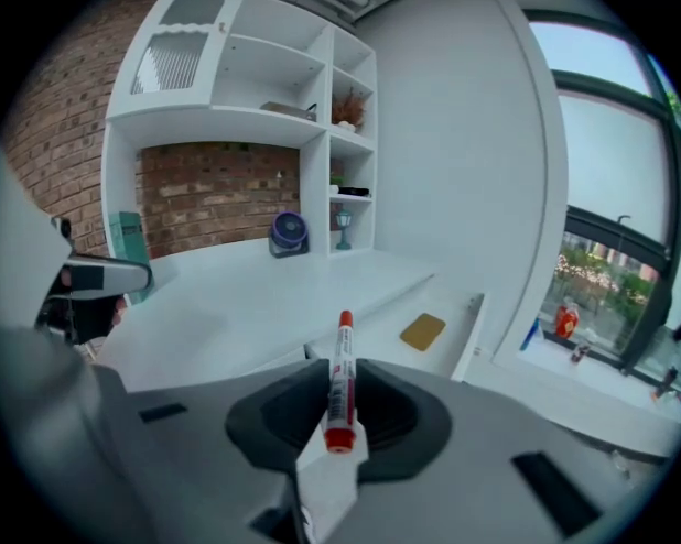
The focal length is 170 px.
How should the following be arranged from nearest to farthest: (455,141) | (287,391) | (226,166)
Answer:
(287,391) → (455,141) → (226,166)

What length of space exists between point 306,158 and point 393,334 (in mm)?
769

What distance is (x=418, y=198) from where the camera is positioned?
0.669 m

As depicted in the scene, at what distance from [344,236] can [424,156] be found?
0.516 m

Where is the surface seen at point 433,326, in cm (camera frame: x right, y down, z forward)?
(27.0, 15.8, 42.9)

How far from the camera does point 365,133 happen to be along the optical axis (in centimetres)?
68.3

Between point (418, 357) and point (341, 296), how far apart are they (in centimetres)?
23.6

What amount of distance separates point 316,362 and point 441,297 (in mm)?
646

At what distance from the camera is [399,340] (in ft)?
1.310

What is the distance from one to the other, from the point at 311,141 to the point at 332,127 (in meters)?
0.118

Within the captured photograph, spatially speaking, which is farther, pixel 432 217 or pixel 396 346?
pixel 432 217

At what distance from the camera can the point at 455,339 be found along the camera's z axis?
384 millimetres

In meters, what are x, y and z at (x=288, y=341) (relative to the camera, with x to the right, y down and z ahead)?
(-0.082, 0.109, 0.240)

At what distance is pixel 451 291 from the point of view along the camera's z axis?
0.567 m

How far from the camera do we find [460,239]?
1.993ft

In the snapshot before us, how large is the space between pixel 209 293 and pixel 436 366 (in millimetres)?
586

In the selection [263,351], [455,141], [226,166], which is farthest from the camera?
[226,166]

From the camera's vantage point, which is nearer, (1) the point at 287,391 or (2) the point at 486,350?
(1) the point at 287,391

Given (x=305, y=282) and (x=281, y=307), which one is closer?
(x=281, y=307)

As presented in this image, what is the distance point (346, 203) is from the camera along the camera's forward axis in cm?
87.2

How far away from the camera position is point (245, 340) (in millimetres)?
234

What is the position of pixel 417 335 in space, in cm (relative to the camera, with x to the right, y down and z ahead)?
(20.5, 17.0, 40.4)

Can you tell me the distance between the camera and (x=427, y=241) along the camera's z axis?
698 millimetres
